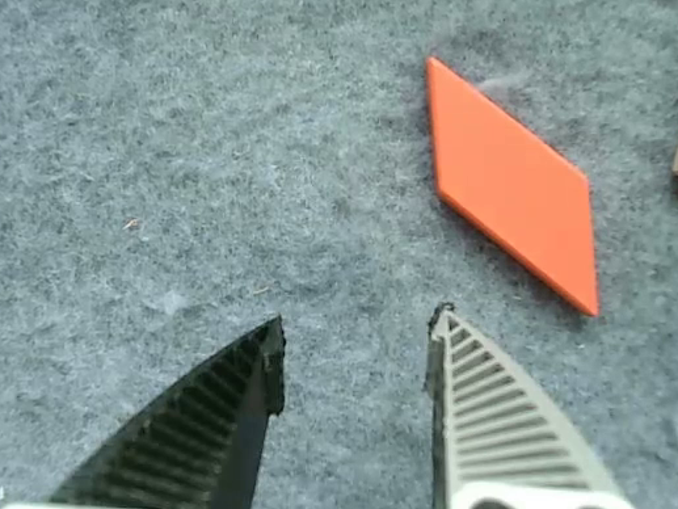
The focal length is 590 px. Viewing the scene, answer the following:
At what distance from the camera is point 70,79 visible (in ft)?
0.542

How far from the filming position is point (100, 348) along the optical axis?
6.37 inches

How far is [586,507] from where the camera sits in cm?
7.7

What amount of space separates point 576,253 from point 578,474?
0.234 feet

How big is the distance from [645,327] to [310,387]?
0.281 ft

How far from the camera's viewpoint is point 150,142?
0.162 m

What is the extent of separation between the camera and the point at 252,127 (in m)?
0.160

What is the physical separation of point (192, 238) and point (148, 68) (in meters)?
0.049

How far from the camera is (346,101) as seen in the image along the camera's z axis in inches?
6.24

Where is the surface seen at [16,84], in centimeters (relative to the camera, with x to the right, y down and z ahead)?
(-9.2, -4.9, 16.7)

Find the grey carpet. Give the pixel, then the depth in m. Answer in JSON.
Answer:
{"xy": [95, 131], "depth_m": 0.164}

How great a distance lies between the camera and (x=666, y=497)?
0.148 metres

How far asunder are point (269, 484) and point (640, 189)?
0.400ft

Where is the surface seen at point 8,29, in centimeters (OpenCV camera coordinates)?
(-9.5, -6.5, 16.7)

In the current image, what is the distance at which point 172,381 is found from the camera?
15.9cm
